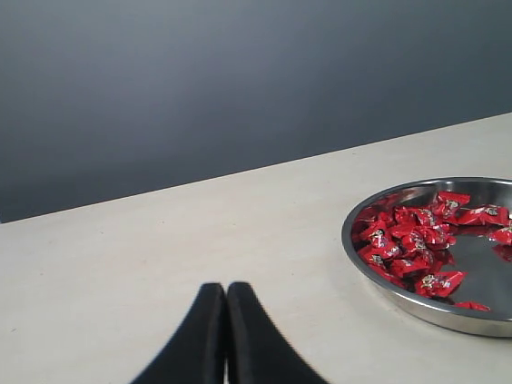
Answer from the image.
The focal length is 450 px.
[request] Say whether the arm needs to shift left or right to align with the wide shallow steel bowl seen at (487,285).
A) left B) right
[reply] B
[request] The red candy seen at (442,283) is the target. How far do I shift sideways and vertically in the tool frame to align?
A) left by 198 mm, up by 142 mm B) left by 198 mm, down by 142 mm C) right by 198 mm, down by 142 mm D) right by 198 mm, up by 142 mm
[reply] C
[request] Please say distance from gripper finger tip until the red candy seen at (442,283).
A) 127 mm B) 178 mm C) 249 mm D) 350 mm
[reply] D
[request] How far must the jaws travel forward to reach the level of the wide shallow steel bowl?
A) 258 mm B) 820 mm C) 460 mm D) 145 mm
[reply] A
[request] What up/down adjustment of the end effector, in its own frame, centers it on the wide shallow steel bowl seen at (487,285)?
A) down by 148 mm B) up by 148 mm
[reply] A
